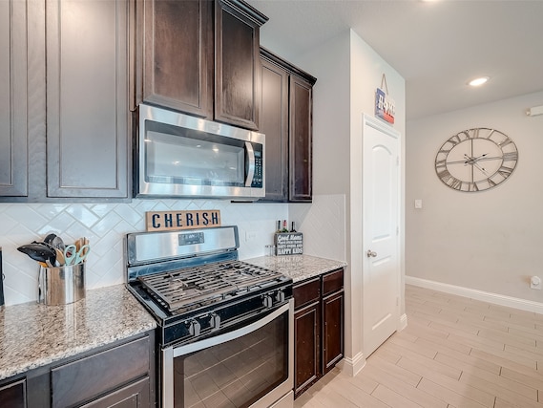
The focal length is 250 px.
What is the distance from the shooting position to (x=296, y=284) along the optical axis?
165 cm

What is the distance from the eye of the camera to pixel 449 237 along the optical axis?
12.6ft

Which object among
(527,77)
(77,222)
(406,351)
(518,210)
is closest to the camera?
(77,222)

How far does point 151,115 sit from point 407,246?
4.35 m

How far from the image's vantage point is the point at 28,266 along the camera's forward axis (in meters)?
1.20

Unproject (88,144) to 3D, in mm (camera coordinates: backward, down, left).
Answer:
(-1115, -268, 832)

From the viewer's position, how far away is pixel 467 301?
11.6ft

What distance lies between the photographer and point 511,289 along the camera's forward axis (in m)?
3.38

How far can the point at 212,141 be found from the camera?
148 cm

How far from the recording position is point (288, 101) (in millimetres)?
2069

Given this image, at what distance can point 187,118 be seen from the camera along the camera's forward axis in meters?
1.35

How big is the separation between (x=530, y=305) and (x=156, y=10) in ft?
16.0

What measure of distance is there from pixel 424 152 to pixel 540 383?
3078 millimetres

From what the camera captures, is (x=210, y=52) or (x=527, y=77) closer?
(x=210, y=52)

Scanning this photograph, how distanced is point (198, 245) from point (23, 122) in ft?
3.54

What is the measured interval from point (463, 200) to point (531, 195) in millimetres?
677

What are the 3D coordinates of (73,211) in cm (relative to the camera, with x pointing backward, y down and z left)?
(-132, 4, 107)

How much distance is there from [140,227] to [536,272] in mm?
4513

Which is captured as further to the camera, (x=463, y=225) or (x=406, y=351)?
(x=463, y=225)

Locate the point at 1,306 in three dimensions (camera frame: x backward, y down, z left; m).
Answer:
(-1.10, 0.46, 1.22)

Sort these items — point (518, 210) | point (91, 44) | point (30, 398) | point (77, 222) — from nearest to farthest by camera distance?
point (30, 398)
point (91, 44)
point (77, 222)
point (518, 210)

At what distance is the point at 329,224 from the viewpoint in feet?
7.08

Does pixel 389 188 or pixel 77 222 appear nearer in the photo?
pixel 77 222
